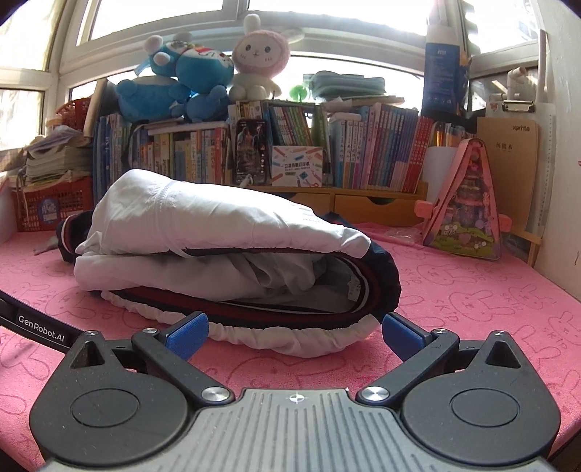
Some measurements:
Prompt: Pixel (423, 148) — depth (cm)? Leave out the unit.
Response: 61.2

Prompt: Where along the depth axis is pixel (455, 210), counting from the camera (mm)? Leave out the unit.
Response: 472

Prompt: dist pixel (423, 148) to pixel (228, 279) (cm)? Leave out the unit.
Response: 59.9

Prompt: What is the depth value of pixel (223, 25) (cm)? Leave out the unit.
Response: 57.0

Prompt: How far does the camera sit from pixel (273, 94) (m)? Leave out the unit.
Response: 0.627

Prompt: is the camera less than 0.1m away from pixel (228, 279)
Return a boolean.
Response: False

